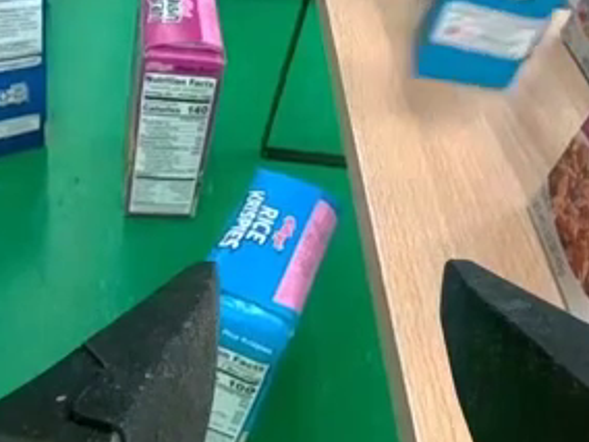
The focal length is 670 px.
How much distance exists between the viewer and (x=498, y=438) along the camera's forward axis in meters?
0.089

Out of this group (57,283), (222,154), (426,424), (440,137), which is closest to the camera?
(426,424)

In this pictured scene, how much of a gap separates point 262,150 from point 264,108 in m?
0.048

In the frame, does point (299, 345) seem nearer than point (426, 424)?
No

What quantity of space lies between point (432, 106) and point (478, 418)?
22.3 cm

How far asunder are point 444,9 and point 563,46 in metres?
0.172

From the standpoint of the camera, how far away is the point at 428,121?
0.293 meters

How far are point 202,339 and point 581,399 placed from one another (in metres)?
0.045

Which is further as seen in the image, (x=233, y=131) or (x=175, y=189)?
(x=233, y=131)

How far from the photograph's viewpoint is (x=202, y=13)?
34.2 centimetres

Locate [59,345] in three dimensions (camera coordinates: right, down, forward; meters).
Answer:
(-0.119, 0.062, 0.341)

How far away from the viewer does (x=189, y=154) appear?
0.372 metres

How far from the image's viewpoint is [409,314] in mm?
225

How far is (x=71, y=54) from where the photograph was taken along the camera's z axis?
0.489 m

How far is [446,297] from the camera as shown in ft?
0.355

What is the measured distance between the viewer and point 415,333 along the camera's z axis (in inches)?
8.68

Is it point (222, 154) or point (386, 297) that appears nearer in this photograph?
point (386, 297)

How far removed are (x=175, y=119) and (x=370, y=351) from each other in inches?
6.64

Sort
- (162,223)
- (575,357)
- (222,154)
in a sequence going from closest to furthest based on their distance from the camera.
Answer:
(575,357)
(162,223)
(222,154)

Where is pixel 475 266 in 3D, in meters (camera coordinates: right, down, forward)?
(0.028, 0.007, 0.105)

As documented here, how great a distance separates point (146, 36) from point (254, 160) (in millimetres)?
153

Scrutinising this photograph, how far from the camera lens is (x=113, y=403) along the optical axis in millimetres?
63

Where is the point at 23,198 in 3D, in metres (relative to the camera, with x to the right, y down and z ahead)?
(-0.160, -0.014, 0.395)
